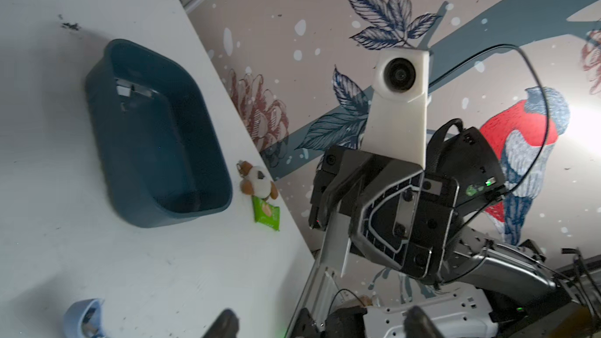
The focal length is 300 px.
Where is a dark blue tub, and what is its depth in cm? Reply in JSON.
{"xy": [95, 99], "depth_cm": 36.7}
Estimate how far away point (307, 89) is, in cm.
74.2
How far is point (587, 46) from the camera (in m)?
0.585
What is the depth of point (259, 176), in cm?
63.7
